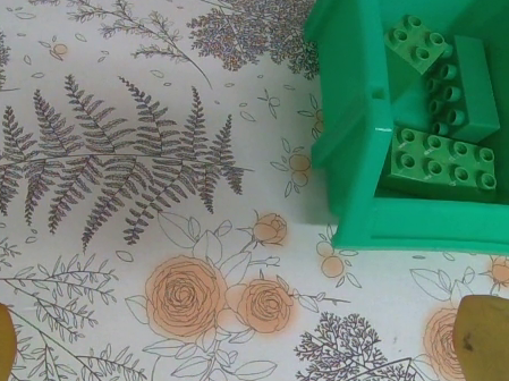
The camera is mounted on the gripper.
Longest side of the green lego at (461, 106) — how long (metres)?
0.066 m.
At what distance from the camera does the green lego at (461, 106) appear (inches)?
10.1 in.
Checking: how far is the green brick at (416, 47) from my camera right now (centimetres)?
25.4 cm.
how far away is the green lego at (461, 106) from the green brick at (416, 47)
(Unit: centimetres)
4.4 cm.
